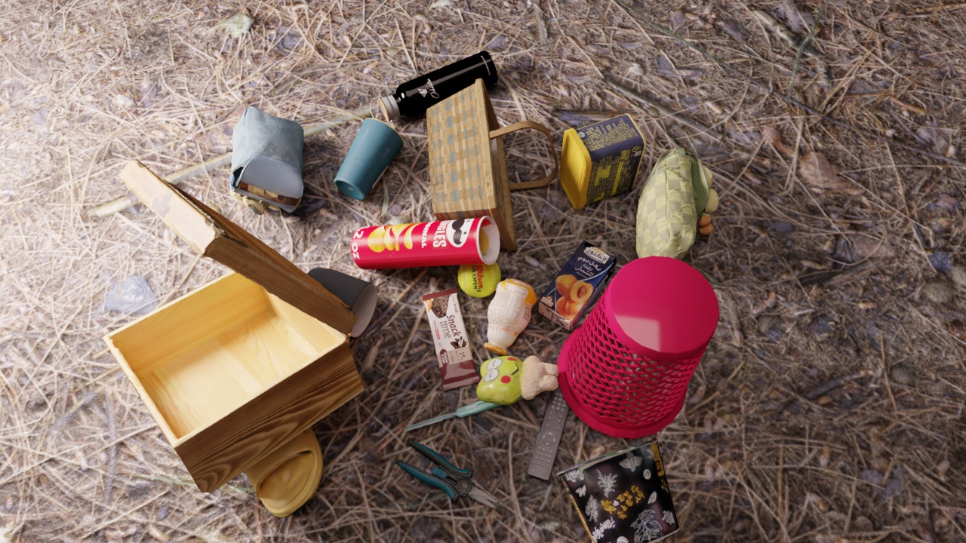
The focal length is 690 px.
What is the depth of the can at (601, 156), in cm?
108.8
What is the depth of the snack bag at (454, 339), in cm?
102.9
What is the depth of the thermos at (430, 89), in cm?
122.6
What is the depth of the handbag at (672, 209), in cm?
105.8
